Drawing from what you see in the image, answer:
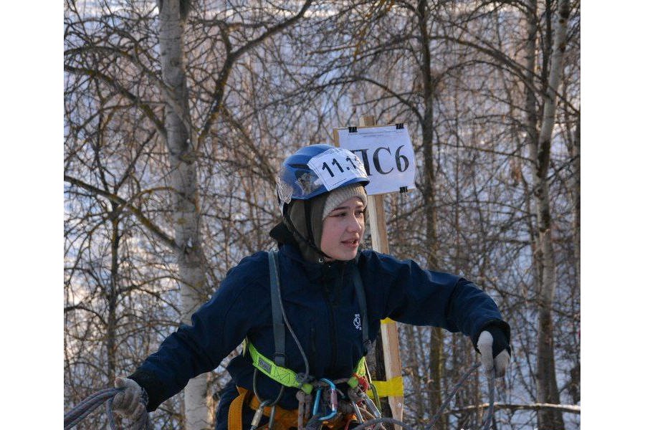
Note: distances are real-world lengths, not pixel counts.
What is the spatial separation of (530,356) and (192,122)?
608 inches

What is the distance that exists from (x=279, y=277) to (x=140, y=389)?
898 mm

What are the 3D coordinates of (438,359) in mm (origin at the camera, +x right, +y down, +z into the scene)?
(1478, 1844, 17719)

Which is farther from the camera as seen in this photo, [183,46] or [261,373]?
[183,46]

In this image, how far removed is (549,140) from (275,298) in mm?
10381

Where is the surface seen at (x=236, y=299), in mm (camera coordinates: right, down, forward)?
(-329, 326, 5324)

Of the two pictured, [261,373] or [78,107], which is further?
[78,107]

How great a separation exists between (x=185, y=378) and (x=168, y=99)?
289 inches

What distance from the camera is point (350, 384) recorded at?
18.2 ft

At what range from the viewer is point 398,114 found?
16984mm

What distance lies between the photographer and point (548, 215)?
15859 mm

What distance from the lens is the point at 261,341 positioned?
5449 millimetres

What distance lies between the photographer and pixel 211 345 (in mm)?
5266

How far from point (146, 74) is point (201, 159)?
342 centimetres

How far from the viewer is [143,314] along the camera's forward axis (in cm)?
1516

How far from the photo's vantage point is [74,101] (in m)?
15.6

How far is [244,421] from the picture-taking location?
18.4 ft

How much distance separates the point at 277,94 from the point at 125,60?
2.60 m

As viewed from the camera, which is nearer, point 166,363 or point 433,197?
point 166,363

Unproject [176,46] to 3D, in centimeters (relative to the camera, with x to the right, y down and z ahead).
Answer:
(-128, -149, 1221)

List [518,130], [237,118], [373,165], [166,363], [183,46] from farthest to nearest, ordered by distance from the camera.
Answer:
1. [518,130]
2. [237,118]
3. [183,46]
4. [373,165]
5. [166,363]

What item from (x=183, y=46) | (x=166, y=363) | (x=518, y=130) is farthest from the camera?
(x=518, y=130)

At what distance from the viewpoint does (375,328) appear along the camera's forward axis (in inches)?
227
